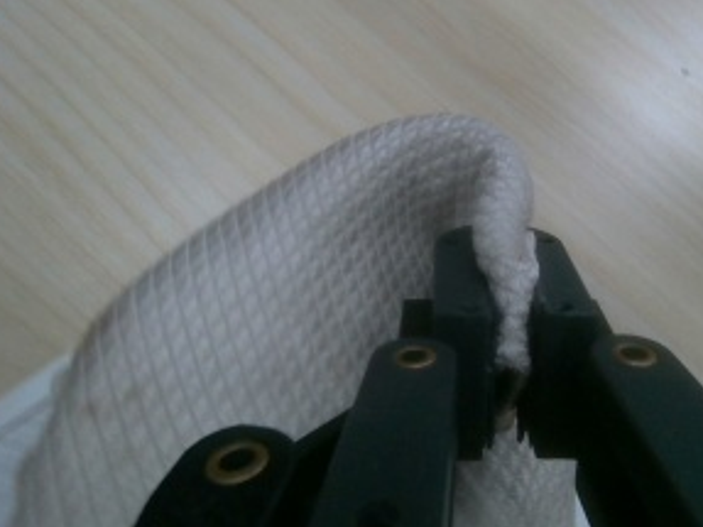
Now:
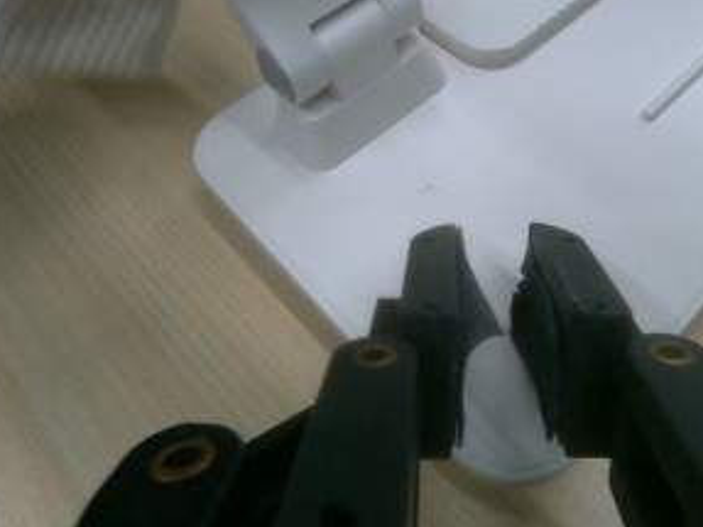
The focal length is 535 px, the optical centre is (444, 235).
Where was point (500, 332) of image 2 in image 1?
moved
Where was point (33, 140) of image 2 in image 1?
out of view
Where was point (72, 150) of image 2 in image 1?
out of view
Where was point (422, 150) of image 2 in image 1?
out of view
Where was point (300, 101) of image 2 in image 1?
out of view
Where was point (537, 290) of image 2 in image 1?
on the gripper
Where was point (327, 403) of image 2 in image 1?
on the gripper
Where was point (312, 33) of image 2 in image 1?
out of view
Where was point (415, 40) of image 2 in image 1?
out of view
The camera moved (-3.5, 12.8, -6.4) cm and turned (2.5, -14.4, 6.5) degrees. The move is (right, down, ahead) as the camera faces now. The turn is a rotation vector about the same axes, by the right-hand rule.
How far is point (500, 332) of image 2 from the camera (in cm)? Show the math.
In image 1: it moved, so can't triangulate
Estimated depth ≈ 9.8 cm
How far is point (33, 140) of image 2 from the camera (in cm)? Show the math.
In image 1: out of view, so can't triangulate
Estimated depth ≈ 17.0 cm
